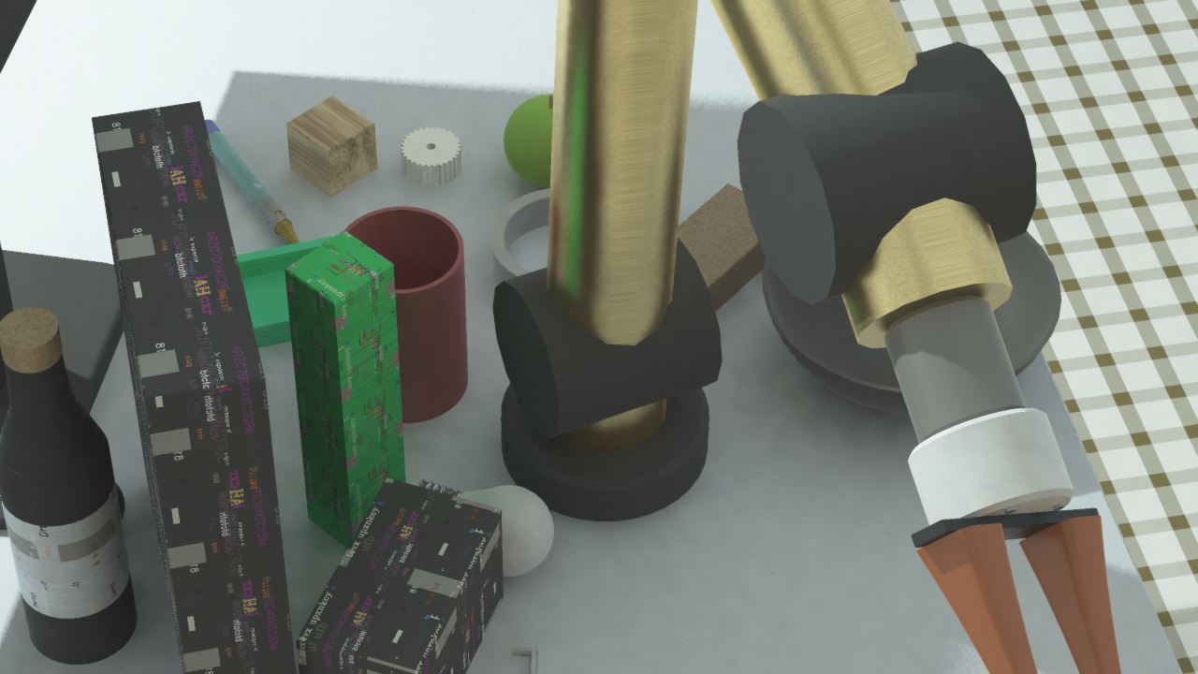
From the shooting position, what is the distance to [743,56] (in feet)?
4.121

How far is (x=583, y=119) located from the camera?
1436 mm

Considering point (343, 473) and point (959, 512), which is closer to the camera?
point (959, 512)

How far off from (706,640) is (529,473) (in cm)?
14.5

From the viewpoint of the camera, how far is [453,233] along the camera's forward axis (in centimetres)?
164.6

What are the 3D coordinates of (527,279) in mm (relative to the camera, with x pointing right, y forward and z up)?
(-40, 1576, 32)

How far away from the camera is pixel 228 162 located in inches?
72.14

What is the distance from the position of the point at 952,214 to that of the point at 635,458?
0.439 meters

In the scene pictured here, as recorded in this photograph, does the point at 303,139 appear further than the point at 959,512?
Yes

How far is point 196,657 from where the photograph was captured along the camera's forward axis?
1448mm

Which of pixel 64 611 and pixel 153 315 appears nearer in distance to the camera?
pixel 153 315

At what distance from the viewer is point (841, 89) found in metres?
1.226

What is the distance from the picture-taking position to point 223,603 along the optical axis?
142.4cm

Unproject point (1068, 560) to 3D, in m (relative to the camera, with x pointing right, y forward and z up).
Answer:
(0.202, 1.214, -0.096)

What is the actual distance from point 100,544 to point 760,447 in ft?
1.323

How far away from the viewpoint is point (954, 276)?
1207 millimetres

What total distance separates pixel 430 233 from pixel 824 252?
0.490 m

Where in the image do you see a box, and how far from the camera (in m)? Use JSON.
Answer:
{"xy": [345, 380], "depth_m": 1.514}

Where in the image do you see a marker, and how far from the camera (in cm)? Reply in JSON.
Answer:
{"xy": [250, 183], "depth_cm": 181.6}
